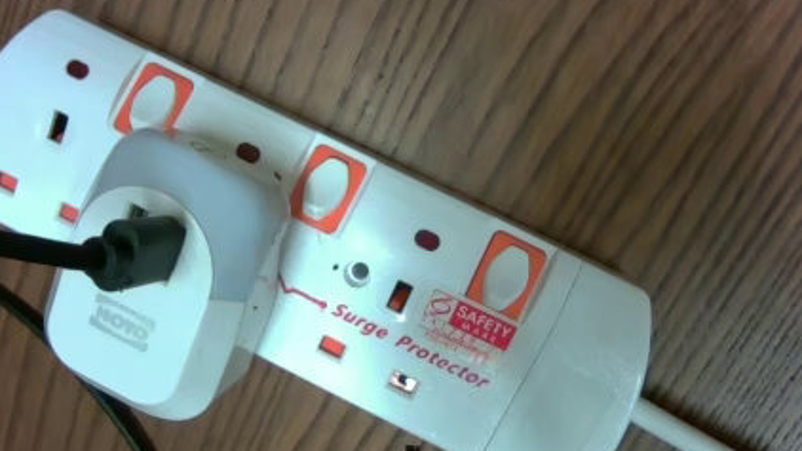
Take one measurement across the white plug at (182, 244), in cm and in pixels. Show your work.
Real size ≈ 6.5 cm
Endpoints: (119, 396), (221, 154)
Size in pixels = √((221 − 119)² + (396 − 154)²) = 263 px
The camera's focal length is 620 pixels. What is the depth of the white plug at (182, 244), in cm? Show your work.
Depth = focal length × real size ÷ size in pixels = 620 × 6.5 ÷ 263 = 15.3 cm
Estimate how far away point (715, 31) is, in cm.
16.7
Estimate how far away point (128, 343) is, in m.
0.147
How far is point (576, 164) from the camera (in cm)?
17.8
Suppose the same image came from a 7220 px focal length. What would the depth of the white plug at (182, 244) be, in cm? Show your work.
Depth = focal length × real size ÷ size in pixels = 7220 × 6.5 ÷ 263 = 178.4 cm
